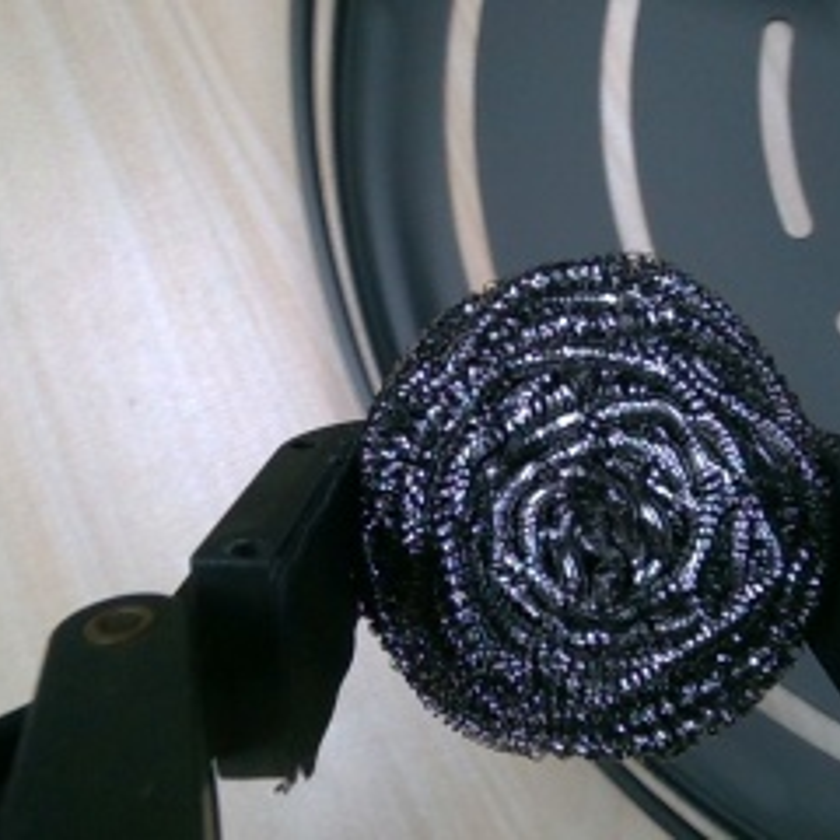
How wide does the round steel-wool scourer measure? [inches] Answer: 1.8
